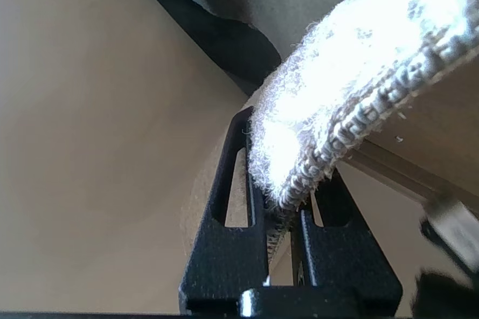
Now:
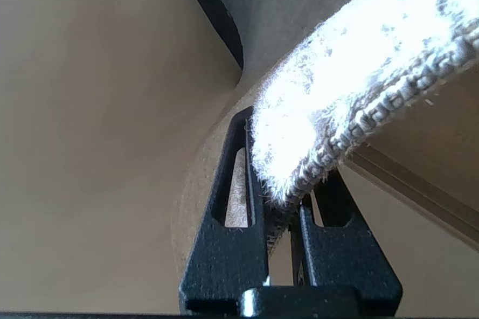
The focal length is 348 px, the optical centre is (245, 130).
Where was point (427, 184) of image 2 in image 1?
[470, 194]
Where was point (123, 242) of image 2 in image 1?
[145, 285]
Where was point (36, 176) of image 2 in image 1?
[43, 234]
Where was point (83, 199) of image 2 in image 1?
[96, 249]
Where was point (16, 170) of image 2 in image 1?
[22, 231]
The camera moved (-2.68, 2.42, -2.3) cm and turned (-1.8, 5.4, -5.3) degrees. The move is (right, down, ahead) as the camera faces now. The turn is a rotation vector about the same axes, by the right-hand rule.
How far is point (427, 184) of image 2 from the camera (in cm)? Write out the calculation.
Same point in image 1: (470, 194)
Lens distortion: small
With the camera's turn undone = (470, 194) rotated by (1.8, -5.4, 5.3) degrees = (419, 198)
Shift in y = 198 − 184 = 14 px
Pixels from centre = 198 − 130 = 68 px
Depth = (focal length × move down − pixels from centre × move ahead) / shift = (348 × 2.42 − 68 × (-2.3)) / 14 = (842.16 − (-156.4)) / 14 = 998.56 / 14 = 71.3 cm
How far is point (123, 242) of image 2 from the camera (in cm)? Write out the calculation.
Same point in image 1: (145, 285)
Lens distortion: small
With the camera's turn undone = (145, 285) rotated by (1.8, -5.4, 5.3) degrees = (96, 266)
Shift in x = 96 − 123 = -27 px
Pixels from centre = 96 − 245 = -149 px
Depth = (focal length × move right − pixels from centre × move ahead) / shift = (348 × (-2.68) − (-149) × (-2.3)) / (-27) = (-932.64 − 342.7) / (-27) = -1275.34 / (-27) = 47.2 cm
